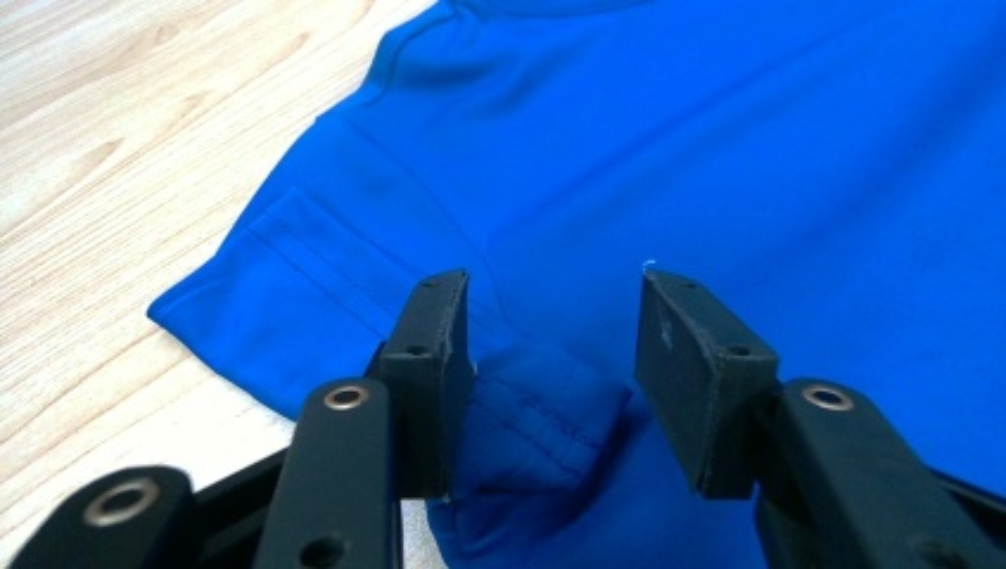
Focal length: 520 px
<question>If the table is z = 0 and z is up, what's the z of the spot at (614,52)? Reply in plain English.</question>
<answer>Relative to the table, the height of the spot at (614,52) is 0 mm.</answer>
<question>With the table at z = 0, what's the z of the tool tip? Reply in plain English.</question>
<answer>The fingertips are 16 mm off the table.</answer>
